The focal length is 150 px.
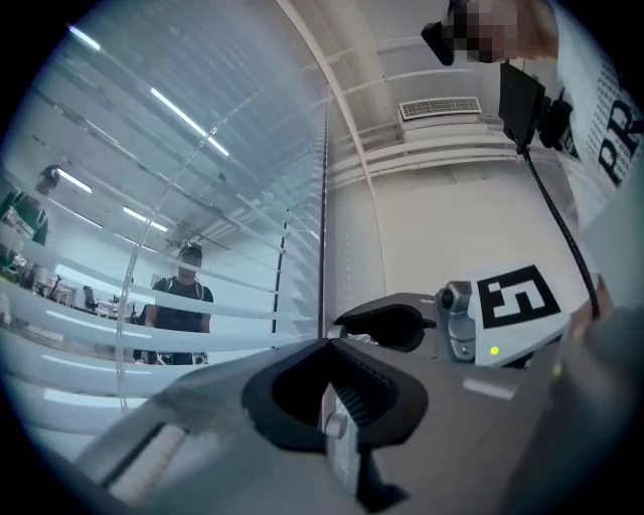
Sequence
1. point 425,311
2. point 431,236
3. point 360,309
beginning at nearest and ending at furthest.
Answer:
point 425,311 → point 360,309 → point 431,236

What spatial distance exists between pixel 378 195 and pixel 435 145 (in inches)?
34.67

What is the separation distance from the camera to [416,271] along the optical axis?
4.206ft

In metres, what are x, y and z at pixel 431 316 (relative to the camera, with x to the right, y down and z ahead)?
(0.102, 0.055, 0.124)

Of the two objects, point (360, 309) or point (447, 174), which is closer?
point (360, 309)

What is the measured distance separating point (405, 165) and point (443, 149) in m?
0.498

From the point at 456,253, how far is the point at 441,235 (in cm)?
23.7

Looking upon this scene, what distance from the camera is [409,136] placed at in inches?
48.30

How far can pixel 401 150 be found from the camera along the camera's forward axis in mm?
1291

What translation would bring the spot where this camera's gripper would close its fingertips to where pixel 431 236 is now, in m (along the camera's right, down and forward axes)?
(1.067, -0.278, 1.236)

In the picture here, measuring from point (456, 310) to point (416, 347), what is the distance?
46 mm

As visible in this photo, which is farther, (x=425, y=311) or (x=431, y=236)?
(x=431, y=236)

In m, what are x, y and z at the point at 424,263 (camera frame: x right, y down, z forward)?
(0.933, 0.038, 1.280)

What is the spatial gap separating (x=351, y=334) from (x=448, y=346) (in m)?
0.103

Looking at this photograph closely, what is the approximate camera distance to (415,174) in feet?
5.677

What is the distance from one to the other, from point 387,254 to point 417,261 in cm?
28.7

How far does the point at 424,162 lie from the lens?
4.489ft

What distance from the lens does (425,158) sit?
130.3 centimetres

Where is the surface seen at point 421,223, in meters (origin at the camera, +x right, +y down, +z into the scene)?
(1.025, -0.377, 1.440)

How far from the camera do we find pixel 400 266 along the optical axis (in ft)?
4.440

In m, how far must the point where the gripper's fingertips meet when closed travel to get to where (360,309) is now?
0.069

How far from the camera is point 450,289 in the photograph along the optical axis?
0.353 ft

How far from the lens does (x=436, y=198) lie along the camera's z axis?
1.481 m

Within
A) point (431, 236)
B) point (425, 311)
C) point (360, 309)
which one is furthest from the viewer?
point (431, 236)
